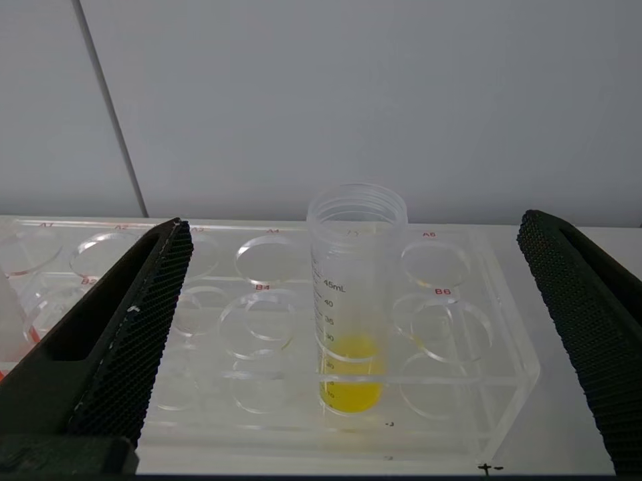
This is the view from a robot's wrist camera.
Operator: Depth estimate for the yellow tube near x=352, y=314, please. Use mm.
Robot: 142
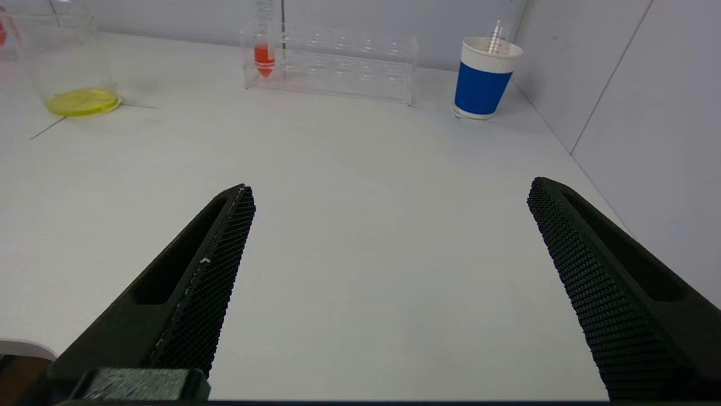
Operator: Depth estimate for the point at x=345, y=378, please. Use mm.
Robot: 210
